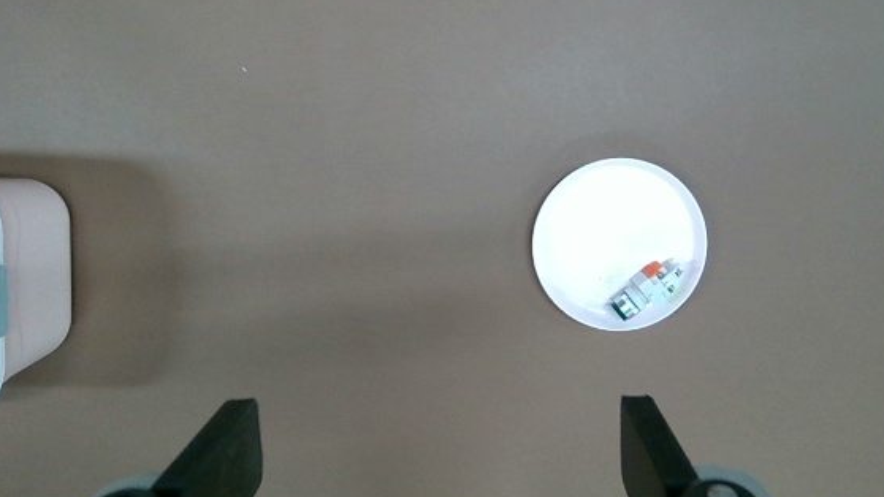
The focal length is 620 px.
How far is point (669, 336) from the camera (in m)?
0.669
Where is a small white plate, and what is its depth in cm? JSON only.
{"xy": [620, 214], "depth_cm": 65.6}
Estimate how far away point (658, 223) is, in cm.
65.5
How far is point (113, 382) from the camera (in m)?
0.682
